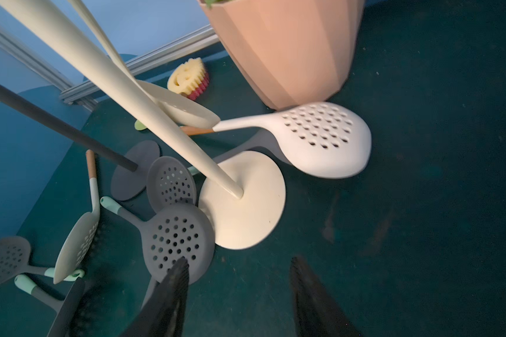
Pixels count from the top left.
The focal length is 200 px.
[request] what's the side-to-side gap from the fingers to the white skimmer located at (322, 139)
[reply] Best guess: 98 millimetres to the right.
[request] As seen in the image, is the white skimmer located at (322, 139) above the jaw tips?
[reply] Yes.
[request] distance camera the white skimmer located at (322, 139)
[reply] Estimated at 228 millimetres.
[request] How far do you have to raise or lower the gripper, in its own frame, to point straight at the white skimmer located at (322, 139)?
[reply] Jog 4 millimetres up.
